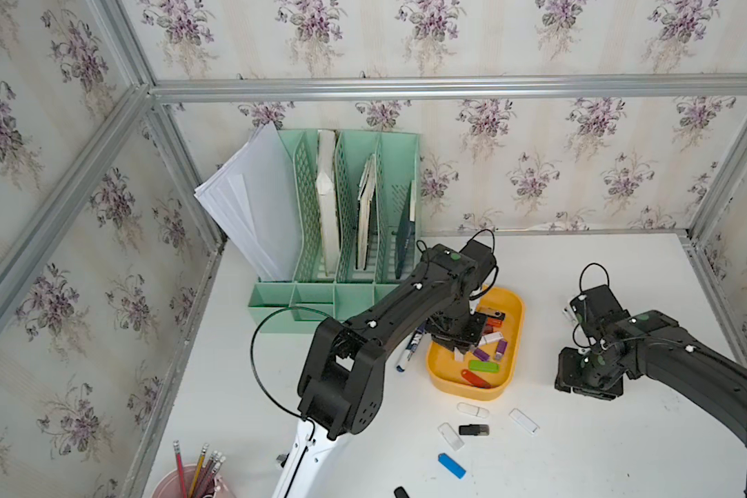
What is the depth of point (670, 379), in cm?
59.4
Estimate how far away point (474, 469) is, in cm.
87.4
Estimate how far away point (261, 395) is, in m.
0.54
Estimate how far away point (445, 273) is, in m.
0.72
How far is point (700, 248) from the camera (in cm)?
127.9
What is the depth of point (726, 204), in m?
1.17
